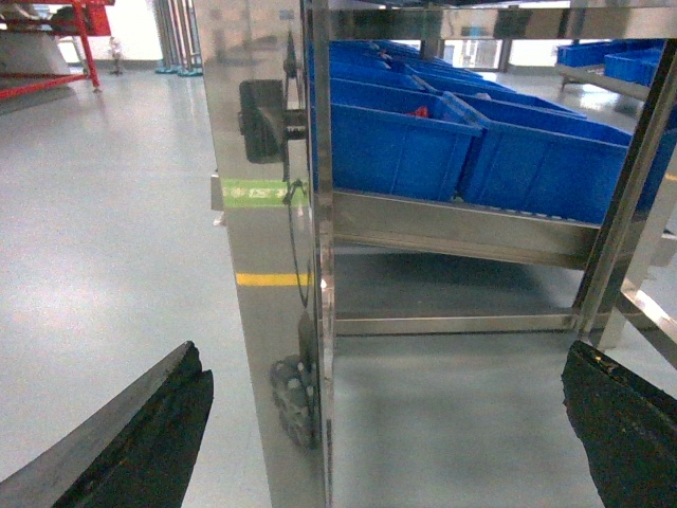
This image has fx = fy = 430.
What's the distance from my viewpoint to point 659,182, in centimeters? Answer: 73.4
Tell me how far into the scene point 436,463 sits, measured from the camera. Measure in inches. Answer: 27.7
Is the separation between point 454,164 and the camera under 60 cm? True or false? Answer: false
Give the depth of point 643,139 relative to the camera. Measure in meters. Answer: 0.731
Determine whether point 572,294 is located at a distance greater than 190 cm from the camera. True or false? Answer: false
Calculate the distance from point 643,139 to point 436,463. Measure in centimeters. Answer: 65.9
